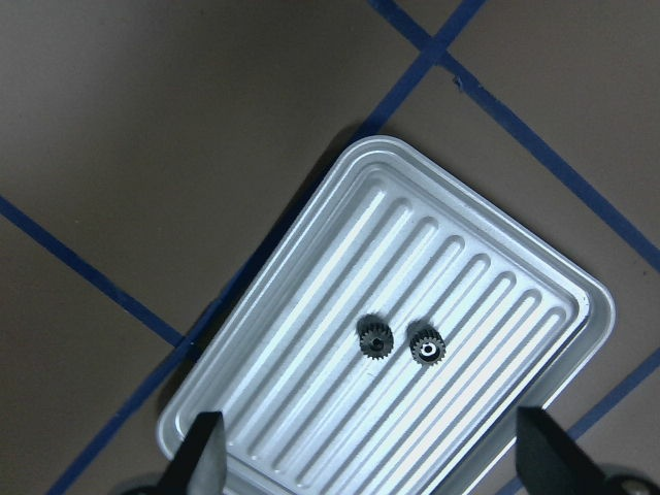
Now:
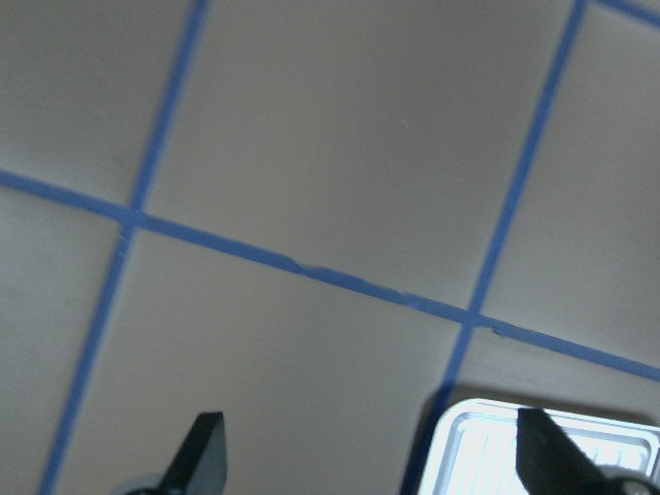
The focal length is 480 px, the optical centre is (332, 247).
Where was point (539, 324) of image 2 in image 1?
[511, 96]
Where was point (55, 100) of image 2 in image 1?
out of view
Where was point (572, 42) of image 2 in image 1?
out of view
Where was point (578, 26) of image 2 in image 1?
out of view
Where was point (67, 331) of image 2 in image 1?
out of view
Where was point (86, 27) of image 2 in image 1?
out of view
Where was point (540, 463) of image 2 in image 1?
on the gripper
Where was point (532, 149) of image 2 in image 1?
out of view
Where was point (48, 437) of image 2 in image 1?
out of view
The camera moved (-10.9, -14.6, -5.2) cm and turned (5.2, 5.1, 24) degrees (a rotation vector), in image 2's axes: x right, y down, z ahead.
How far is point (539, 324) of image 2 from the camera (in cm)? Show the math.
In image 1: (511, 96)
Lens distortion: small
Without the rotation = (511, 96) rotated by (-5.2, -5.1, -24) degrees = (397, 97)
Parallax in y = 97 - 324 = -227 px
Pixels from centre = 97 - 247 = -150 px
Depth = (focal length * move down - pixels from centre * move ahead) / parallax = (480 * (-14.6) - (-150) * (-5.2)) / (-227) = (-7008 - 780) / (-227) = -7788 / (-227) = 34.3 cm
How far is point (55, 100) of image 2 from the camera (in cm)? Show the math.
In image 1: out of view, so can't triangulate
Depth: about 29.2 cm
